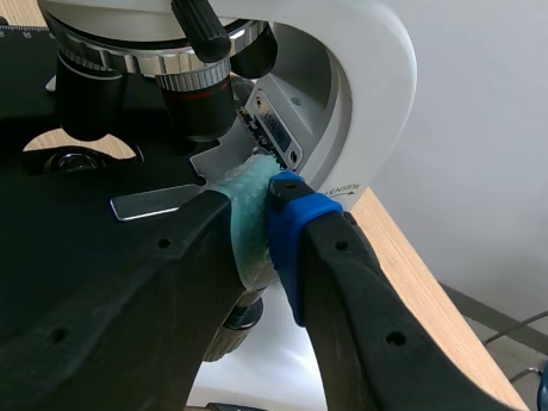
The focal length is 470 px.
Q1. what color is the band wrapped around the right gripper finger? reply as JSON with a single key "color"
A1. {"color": "blue"}

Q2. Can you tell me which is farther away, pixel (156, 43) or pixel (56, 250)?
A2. pixel (56, 250)

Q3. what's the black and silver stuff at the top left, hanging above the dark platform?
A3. It's a microscope's rotating nosepiece with its objective lenses.

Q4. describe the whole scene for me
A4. A black two-finger gripper is reaching in close to a white microscope that stands on a light wooden surface. The microscope's black and silver lenses hang over its dark stage, and a translucent greenish piece of material sits at the gripper's fingertips. A plain pale wall fills the right side, with some dark cables near the lower right edge.

